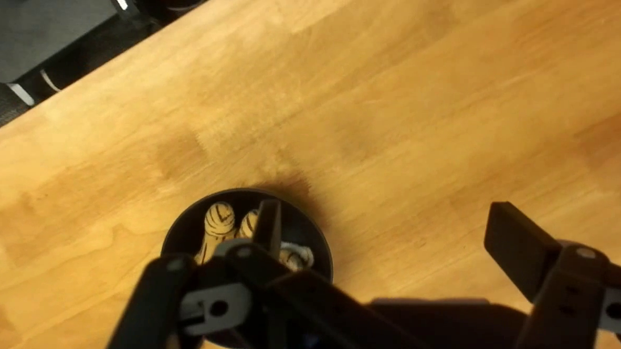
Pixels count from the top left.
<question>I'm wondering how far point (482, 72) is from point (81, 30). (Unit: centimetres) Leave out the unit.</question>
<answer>43.1</answer>
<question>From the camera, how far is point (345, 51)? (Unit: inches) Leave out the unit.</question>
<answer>16.0</answer>
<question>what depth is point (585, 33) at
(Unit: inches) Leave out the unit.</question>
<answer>15.5</answer>
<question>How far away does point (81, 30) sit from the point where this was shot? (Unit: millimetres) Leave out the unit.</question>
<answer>416</answer>
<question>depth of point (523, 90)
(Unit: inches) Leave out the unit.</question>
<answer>16.0</answer>
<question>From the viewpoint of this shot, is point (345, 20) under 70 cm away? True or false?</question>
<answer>true</answer>
